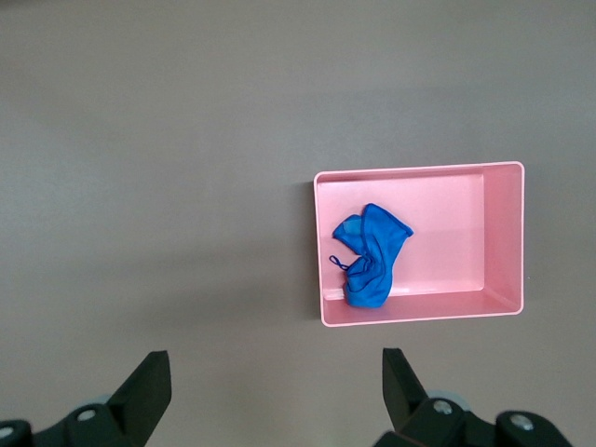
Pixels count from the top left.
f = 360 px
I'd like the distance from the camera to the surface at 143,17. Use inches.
The camera is separated from the surface at 143,17 by 23.8 inches.
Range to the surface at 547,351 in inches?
The z-distance from the camera to the surface at 547,351 is 26.6 inches.
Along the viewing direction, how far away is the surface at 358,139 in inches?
By my estimate, the surface at 358,139 is 24.8 inches from the camera.
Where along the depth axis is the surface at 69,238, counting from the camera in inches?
The z-distance from the camera to the surface at 69,238 is 25.4 inches.
